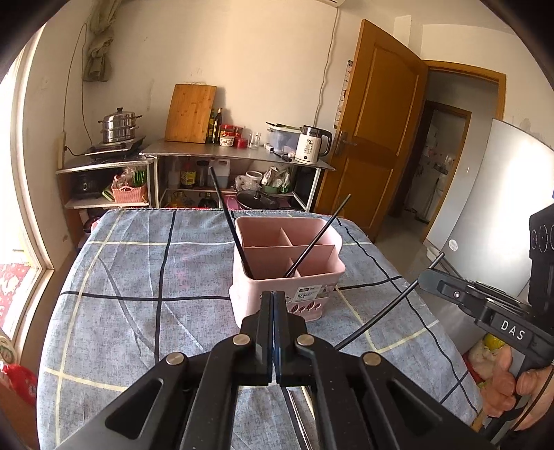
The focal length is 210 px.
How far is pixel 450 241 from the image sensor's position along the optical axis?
0.770 meters

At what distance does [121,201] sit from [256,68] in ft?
4.281

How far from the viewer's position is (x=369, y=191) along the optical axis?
64.77 inches

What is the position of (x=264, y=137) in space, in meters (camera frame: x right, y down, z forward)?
(-0.075, -0.809, 1.511)

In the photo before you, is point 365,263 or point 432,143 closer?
point 365,263

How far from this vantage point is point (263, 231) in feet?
1.035

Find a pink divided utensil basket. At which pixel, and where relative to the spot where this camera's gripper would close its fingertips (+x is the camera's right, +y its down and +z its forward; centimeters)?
(287, 266), offset (1.8, 0.0, 17.2)

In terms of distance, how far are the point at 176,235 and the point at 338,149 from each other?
1.291m

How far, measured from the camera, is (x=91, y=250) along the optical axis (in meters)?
0.340

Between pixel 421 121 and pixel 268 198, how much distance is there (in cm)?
274.8

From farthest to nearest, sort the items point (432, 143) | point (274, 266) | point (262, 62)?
point (432, 143) → point (262, 62) → point (274, 266)

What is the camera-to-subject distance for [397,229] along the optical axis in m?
2.670

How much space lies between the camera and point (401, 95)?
3.783 feet

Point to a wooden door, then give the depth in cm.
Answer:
(377, 114), 123.6 cm

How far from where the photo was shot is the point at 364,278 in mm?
455

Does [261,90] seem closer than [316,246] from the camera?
No

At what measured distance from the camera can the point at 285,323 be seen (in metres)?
0.090

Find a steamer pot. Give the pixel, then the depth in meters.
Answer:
[119, 126], 0.880 meters

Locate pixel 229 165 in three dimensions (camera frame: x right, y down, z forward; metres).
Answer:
(-0.324, -0.559, 1.452)

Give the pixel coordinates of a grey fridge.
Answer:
(491, 215)

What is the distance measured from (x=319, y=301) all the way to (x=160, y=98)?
1.642 meters
